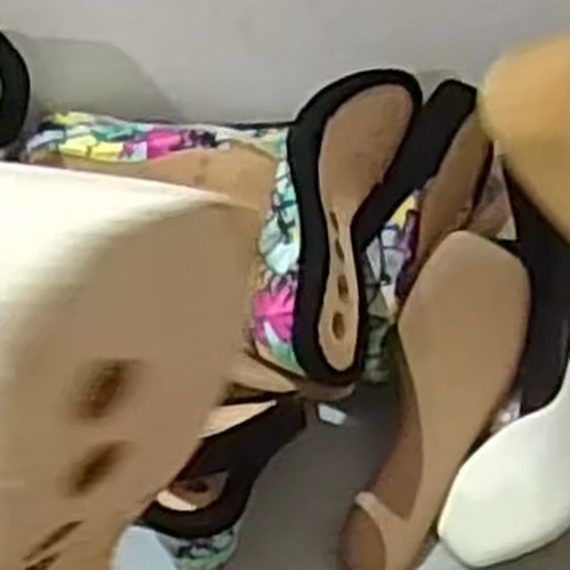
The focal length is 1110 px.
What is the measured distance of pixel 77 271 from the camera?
170 mm

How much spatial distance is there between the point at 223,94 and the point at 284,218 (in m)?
0.18

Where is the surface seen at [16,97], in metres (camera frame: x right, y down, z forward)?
(-0.184, -0.127, 0.779)

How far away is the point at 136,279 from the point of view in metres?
0.18

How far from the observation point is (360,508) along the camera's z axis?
714mm

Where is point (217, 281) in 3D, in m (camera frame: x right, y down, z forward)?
(-0.012, -0.001, 0.201)

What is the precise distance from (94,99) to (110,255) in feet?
2.25

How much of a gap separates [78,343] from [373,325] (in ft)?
1.90

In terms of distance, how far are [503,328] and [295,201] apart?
0.526 ft

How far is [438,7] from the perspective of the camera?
842 mm

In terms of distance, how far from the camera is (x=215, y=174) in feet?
2.48

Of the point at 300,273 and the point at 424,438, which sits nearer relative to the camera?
the point at 300,273

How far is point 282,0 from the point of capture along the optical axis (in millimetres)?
840

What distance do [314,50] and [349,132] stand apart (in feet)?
0.40

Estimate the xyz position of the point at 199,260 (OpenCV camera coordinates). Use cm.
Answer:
(-1.5, -0.4, 19.2)

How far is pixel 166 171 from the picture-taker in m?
0.76

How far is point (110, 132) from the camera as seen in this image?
785mm

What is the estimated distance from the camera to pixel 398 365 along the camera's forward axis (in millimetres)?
755

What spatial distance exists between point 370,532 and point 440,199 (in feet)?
0.73

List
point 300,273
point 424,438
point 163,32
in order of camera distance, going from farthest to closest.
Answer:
point 163,32 → point 424,438 → point 300,273

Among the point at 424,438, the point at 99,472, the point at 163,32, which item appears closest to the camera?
the point at 99,472
